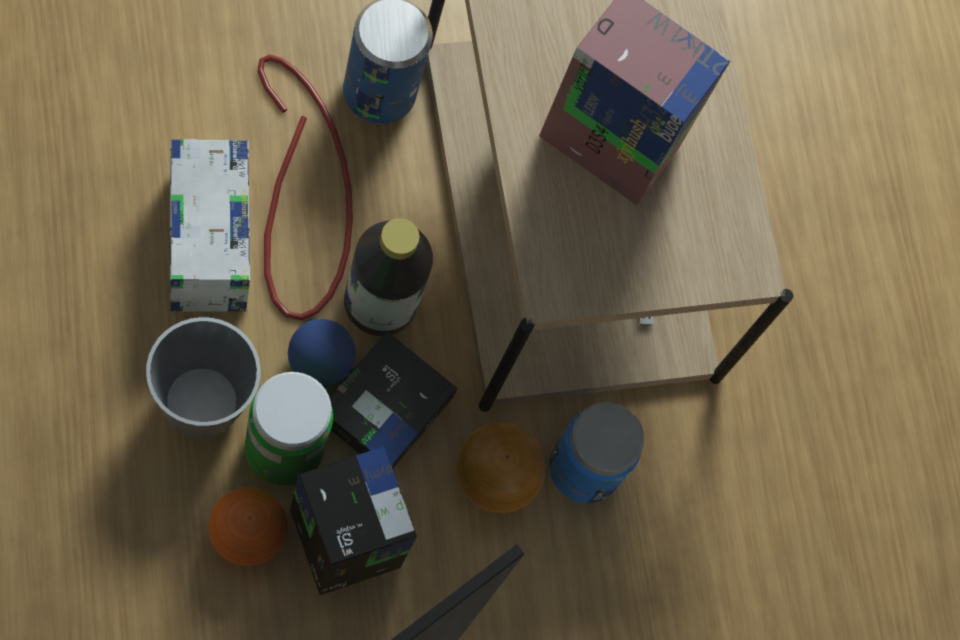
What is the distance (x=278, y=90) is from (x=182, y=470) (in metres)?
0.357

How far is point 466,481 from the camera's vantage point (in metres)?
1.668

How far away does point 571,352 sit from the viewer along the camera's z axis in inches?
68.96

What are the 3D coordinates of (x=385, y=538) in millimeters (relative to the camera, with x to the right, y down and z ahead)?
(-73, 168, 1569)

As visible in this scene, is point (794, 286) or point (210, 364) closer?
point (210, 364)

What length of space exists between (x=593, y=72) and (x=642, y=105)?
0.139ft

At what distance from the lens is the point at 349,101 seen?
5.901 feet

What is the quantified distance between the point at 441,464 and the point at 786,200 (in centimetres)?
40.7

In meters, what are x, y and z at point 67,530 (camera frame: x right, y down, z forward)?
(-0.335, 0.171, 1.655)

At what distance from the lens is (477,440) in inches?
65.74

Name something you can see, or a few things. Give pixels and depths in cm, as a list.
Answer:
- box [352,520]: 157.0 cm

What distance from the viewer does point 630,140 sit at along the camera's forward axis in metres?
1.505

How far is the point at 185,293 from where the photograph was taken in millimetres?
1687

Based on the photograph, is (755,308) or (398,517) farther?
(755,308)

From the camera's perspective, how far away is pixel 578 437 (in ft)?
5.371

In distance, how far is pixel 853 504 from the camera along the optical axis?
1.762 meters

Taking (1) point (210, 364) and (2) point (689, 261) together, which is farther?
(1) point (210, 364)

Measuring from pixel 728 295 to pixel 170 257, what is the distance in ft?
1.524
